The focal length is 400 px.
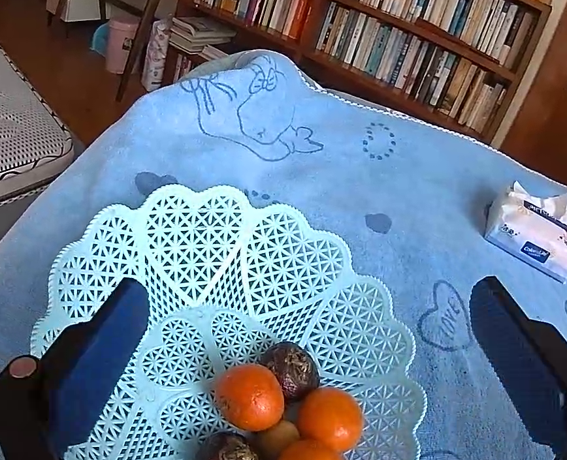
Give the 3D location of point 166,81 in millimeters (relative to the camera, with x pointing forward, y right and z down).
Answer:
(2014, -645, -789)

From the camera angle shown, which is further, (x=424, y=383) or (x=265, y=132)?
(x=265, y=132)

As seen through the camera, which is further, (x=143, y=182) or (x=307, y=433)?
(x=143, y=182)

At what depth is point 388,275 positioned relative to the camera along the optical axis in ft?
1.149

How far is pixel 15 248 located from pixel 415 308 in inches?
12.13

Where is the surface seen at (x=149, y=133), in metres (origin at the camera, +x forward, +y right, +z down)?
(0.318, -0.114, -0.078)

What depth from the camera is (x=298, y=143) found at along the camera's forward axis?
47.4 cm

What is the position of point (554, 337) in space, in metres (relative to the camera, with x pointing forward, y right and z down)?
(0.078, 0.064, 0.028)

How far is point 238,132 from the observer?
396 mm

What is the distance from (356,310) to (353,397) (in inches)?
2.50

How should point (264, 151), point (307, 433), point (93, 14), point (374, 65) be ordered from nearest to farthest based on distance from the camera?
point (307, 433), point (264, 151), point (374, 65), point (93, 14)

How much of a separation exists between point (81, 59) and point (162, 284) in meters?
2.553

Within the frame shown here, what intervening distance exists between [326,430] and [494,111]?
1320 millimetres

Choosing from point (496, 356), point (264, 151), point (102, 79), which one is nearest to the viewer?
point (496, 356)

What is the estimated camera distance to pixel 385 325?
25.5cm

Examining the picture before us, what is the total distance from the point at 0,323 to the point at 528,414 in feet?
0.766

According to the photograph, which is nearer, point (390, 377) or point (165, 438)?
point (165, 438)

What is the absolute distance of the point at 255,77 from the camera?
0.393 meters

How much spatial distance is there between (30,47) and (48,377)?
288.1 cm

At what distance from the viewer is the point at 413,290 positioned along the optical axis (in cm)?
34.3

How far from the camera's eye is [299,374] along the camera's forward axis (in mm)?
229

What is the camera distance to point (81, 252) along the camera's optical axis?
0.182 m

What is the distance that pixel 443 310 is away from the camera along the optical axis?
0.333 metres
